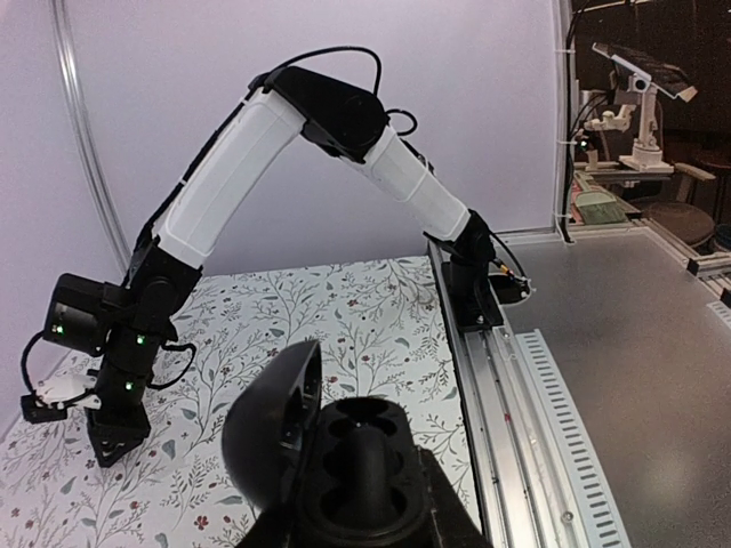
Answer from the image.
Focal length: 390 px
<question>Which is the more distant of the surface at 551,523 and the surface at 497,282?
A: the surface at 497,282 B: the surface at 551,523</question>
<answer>A</answer>
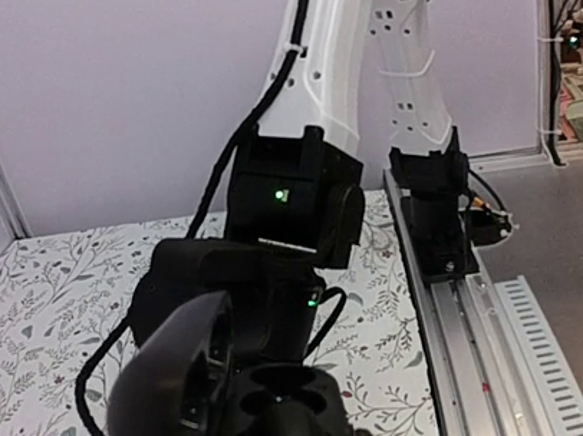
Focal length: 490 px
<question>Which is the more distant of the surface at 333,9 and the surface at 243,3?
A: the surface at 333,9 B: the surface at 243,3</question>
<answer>B</answer>
